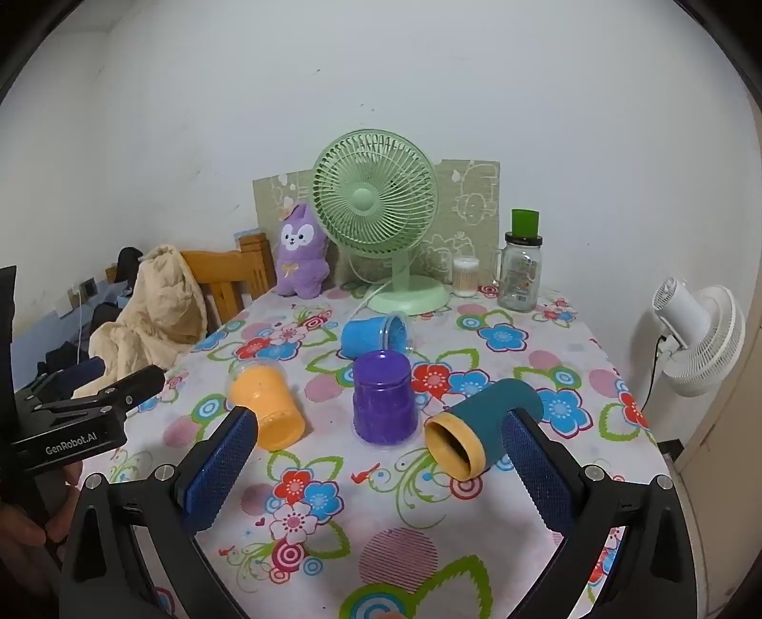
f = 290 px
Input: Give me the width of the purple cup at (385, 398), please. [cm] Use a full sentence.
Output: A grasp on the purple cup at (385, 398) requires a jaw opening of about 5.7 cm.
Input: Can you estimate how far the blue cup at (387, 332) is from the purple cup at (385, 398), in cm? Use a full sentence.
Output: The real-world distance between the purple cup at (385, 398) and the blue cup at (387, 332) is approximately 12.4 cm.
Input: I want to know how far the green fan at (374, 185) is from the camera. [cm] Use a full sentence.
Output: The green fan at (374, 185) lies at roughly 40.5 cm from the camera.
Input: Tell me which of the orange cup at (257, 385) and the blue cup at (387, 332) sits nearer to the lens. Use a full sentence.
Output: Of the orange cup at (257, 385) and the blue cup at (387, 332), the one in front from the camera's view is the orange cup.
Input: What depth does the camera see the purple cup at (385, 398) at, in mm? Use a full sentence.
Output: The purple cup at (385, 398) appears at a camera distance of 251 mm.
